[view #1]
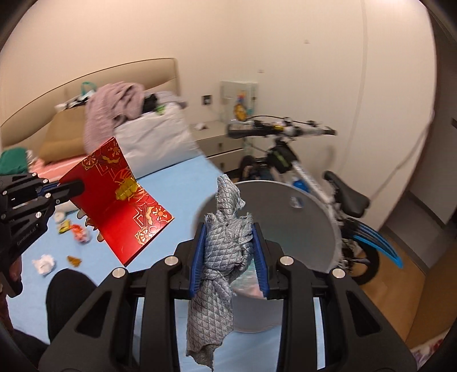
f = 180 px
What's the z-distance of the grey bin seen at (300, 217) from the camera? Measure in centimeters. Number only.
31.9
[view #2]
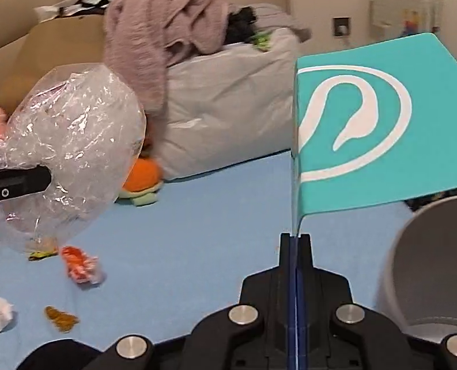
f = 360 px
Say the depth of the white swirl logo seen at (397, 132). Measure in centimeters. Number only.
9.4
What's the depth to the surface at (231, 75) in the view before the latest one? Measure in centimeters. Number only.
141.3
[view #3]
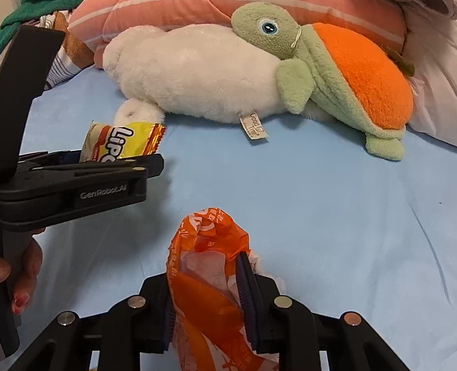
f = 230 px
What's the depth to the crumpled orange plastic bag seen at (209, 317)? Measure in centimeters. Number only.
9.0
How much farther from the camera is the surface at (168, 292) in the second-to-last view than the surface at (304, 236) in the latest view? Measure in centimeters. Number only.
42.0
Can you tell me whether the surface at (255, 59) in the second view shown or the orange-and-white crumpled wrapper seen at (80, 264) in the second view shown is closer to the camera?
orange-and-white crumpled wrapper seen at (80, 264) in the second view shown
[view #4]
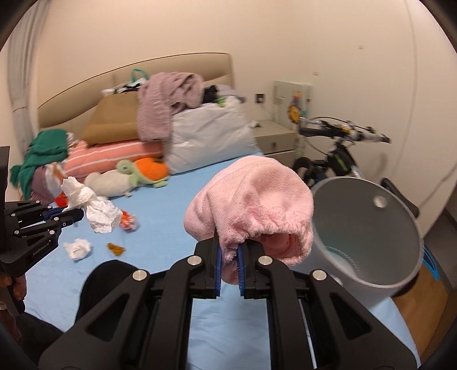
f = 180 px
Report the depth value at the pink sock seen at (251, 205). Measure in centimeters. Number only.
10.1
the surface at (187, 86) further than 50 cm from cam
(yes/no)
yes
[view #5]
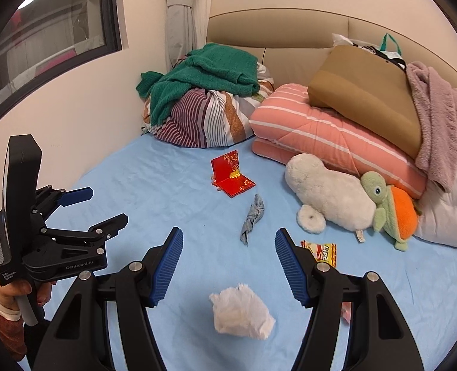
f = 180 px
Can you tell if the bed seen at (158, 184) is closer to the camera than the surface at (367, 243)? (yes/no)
no
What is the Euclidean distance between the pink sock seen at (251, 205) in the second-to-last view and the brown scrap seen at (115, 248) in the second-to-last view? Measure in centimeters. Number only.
54.8
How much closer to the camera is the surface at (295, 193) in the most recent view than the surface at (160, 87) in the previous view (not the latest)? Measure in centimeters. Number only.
20.6
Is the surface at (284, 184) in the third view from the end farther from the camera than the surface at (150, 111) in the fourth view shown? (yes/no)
no
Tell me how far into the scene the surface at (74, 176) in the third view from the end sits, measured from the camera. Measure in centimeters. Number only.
8.6
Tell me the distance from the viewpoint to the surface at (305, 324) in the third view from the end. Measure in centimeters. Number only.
6.4
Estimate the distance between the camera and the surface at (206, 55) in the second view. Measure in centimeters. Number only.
82.6
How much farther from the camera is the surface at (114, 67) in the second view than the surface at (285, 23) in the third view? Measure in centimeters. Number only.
57.2
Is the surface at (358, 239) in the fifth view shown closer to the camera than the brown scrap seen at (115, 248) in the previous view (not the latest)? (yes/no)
yes
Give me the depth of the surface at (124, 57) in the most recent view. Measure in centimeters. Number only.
60.8
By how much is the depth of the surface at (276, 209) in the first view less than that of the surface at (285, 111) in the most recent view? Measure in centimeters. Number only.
12.8
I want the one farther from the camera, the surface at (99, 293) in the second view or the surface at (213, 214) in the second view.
surface at (213, 214) in the second view
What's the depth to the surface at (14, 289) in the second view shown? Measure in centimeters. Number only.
62.1
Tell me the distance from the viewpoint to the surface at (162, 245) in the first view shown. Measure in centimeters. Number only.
51.3
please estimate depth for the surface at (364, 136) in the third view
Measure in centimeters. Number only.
24.5
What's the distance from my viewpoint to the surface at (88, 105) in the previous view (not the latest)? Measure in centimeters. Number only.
88.9
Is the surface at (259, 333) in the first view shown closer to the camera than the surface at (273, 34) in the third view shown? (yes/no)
no
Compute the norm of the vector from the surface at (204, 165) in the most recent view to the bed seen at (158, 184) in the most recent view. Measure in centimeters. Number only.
17.2
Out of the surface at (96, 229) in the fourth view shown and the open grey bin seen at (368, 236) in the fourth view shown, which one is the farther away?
open grey bin seen at (368, 236) in the fourth view shown
